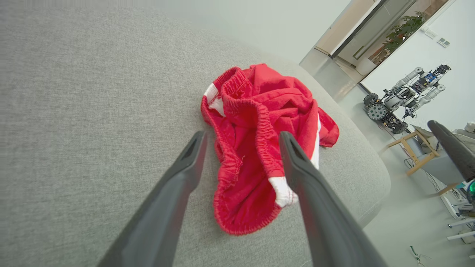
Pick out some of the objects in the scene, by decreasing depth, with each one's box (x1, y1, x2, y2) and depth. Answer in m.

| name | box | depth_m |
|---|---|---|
| green potted plant | [370, 11, 429, 64] | 3.737 |
| wheeled robot | [363, 65, 451, 134] | 2.182 |
| wooden chair | [387, 130, 460, 195] | 1.578 |
| red cloth garment | [201, 64, 339, 235] | 0.157 |

